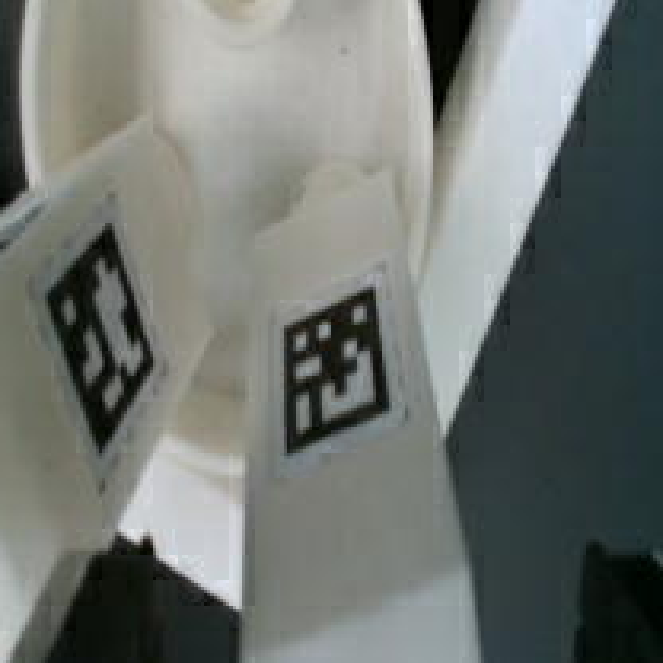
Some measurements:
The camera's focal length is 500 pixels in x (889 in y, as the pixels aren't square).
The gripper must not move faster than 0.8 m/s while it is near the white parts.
Query: At what distance from the camera does point (317, 192) appear? Round it. Use a full sentence.
Result: Point (317, 192) lies at roughly 15 cm from the camera.
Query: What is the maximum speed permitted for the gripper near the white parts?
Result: 0.8 m/s
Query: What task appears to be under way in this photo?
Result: Pale parts appear to be being assembled with a rounded base, possibly as a piece of furniture.
Query: Could you estimate how far the white round seat at (256, 129) is from the camera? Round it. Use a full sentence.
Result: The camera is separated from the white round seat at (256, 129) by 15 cm.
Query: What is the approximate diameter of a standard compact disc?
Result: About 12 centimetres
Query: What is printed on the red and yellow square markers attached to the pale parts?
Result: The square markers are black and white, not red and yellow, and they bear blocky patterns.
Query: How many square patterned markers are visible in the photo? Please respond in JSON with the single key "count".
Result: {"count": 2}
Query: Please verify whether the lens is less than 6 cm from point (125, 288). Write 1 for yes and 0 for no.
Result: 0
